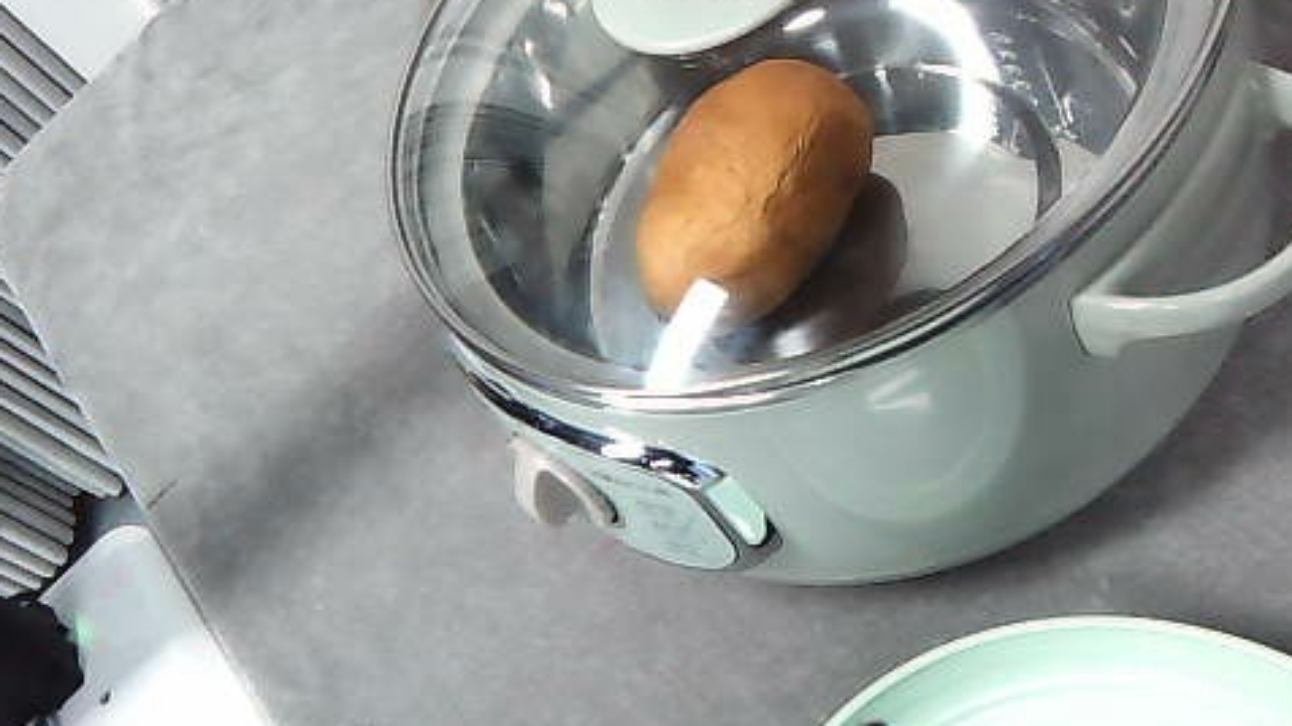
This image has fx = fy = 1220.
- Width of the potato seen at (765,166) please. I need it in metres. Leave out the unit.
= 0.059
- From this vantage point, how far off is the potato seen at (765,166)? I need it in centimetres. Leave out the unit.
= 36.4
